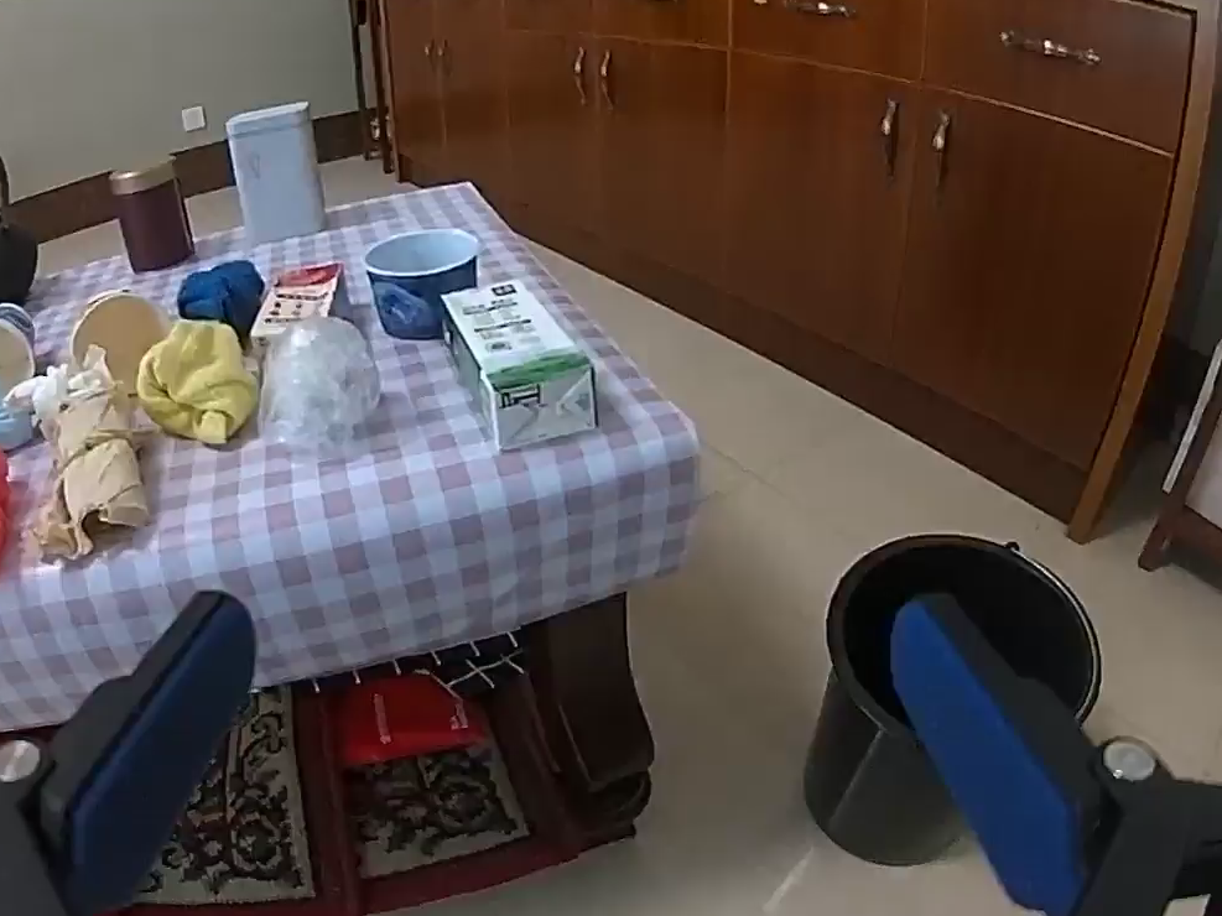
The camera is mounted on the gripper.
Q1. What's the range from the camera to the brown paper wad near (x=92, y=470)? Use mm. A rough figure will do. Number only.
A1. 335

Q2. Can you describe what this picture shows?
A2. A gripper with two blue-padded fingers is in front of a table with a checkered cloth and assorted items on it, with a black bin on the floor and wooden cabinets behind.

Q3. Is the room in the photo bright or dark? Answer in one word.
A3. Bright

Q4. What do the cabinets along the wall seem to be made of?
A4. They seem to be made of wood.

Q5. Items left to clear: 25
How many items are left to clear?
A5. There are 25 items left to clear.

